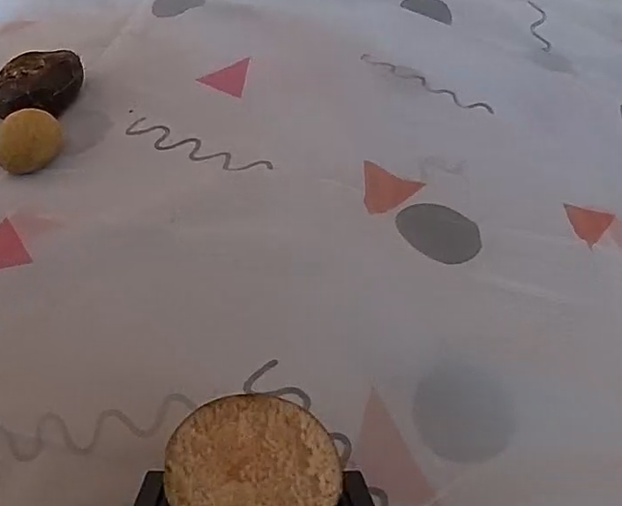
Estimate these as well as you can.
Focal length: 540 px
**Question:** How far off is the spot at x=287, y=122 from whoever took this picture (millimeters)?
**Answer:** About 217 mm

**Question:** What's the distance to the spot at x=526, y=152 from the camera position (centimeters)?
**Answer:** About 22.1 cm

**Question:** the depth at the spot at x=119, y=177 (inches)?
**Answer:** About 7.5 in

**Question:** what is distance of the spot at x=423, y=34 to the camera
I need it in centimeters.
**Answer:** About 27.3 cm

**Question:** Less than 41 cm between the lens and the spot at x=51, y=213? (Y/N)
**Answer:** Y

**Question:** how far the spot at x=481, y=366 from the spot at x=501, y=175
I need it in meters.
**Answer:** About 0.092 m

